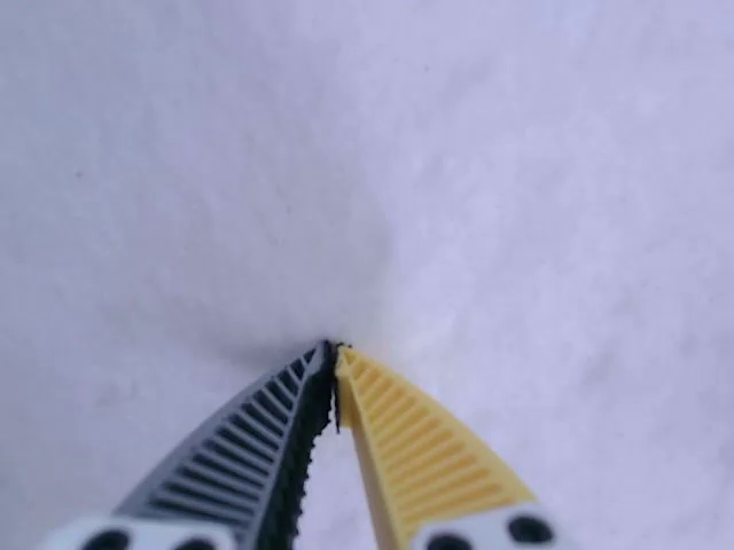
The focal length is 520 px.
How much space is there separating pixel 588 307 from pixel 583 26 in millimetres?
62

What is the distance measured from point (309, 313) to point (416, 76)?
0.06m

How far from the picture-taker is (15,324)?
0.391 ft

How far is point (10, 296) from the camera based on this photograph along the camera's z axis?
0.12 meters

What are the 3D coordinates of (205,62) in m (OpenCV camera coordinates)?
(-0.034, -0.045, 0.108)

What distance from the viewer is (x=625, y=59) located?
0.368 ft

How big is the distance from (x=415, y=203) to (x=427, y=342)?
1.30 inches

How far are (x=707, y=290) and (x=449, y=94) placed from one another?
77 millimetres

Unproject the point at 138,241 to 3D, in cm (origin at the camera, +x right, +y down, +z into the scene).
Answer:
(-5.1, -0.8, 11.6)

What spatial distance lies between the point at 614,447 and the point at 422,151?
8.8 cm

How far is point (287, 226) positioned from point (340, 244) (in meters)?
0.01

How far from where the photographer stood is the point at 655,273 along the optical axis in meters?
0.12

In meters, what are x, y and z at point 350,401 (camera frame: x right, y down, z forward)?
(-0.004, 0.026, 0.107)

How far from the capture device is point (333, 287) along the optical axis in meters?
0.12

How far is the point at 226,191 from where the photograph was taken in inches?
4.50

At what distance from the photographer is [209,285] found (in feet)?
0.39

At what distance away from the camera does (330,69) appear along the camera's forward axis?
4.32 inches

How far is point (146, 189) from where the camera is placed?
113 millimetres
